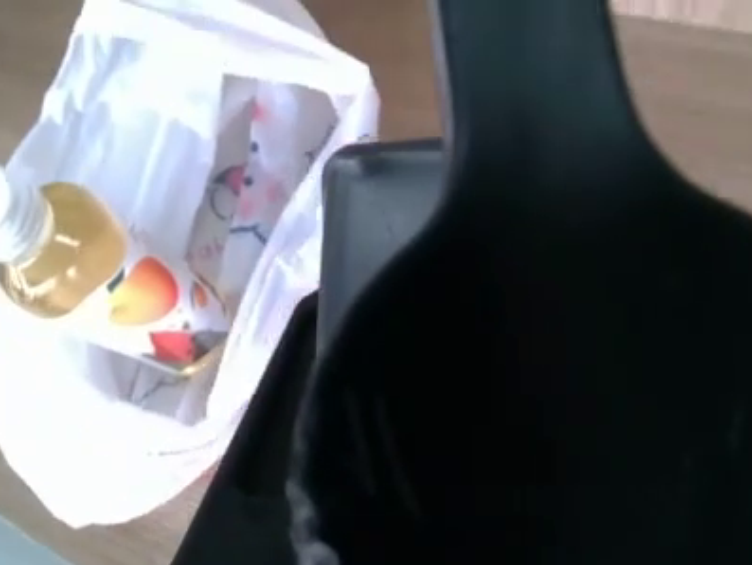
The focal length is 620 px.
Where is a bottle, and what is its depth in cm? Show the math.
Position in the image: (78, 275)
Endpoints: (44, 320), (118, 221)
Size in pixels = √((118 - 44)² + (320 - 221)²) = 124 px
Actual size ≈ 5.9 cm
Distance = focal length · actual size / size in pixels = 620 · 5.9 / 124 = 29.5 cm
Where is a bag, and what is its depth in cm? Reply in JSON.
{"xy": [205, 101], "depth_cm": 41.7}
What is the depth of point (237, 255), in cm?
42.1
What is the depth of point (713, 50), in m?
0.378
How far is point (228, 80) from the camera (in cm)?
41.4
